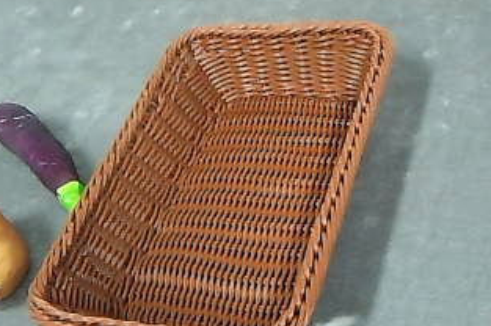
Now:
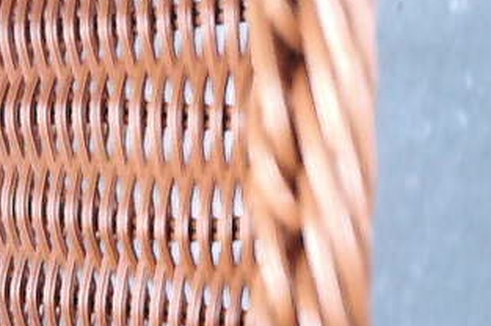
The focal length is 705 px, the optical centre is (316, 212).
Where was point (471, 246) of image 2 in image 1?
[458, 215]
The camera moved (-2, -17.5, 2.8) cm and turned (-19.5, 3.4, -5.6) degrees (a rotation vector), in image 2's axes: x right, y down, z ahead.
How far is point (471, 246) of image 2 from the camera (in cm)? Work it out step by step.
Same point in image 1: (458, 215)
Lens distortion: small
With the camera's turn undone = (458, 215) rotated by (19.5, -3.4, 5.6) degrees = (432, -20)
Disparity in y = -20 − 246 = -266 px
Pixels from centre = -20 − 212 = -232 px
Depth = (focal length × move down − pixels from centre × move ahead) ÷ disparity = (705 × (-17.5) − (-232) × 2.8) ÷ (-266) = (-12337.5 − (-649.6)) ÷ (-266) = -11687.9 ÷ (-266) = 43.9 cm
